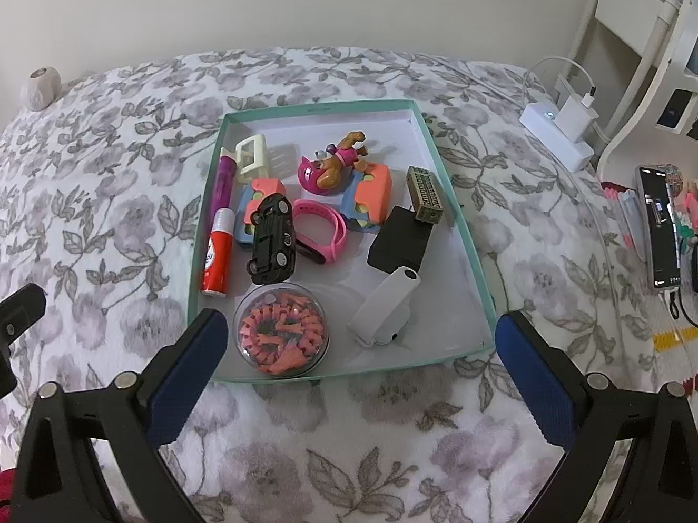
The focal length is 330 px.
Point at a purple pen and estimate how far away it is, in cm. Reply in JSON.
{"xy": [225, 177], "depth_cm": 28.9}
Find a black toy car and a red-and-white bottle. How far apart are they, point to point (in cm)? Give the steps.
Black toy car: pixel (273, 240), depth ≈ 24.0 cm
Red-and-white bottle: pixel (217, 253), depth ≈ 24.6 cm
Difference across the image ≈ 5.2 cm
Depth difference = 24.6 - 24.0 = 0.6 cm
Distance = sqrt(difference across the image^2 + depth difference^2) = sqrt(5.2^2 + 0.6^2) = 5.2 cm
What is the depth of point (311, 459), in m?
0.183
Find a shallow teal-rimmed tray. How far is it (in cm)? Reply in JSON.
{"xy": [463, 224], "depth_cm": 27.4}
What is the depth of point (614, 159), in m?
0.358
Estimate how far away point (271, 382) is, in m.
0.191
